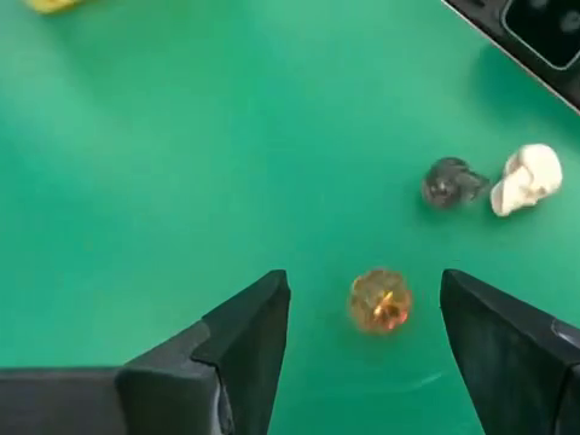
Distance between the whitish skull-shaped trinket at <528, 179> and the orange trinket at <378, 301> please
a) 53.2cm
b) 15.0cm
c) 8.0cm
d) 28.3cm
c

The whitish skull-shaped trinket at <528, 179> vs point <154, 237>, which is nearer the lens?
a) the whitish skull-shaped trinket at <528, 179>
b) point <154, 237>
a

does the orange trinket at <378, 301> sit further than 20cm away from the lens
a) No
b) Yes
a

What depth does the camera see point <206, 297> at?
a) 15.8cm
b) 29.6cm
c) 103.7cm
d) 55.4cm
a

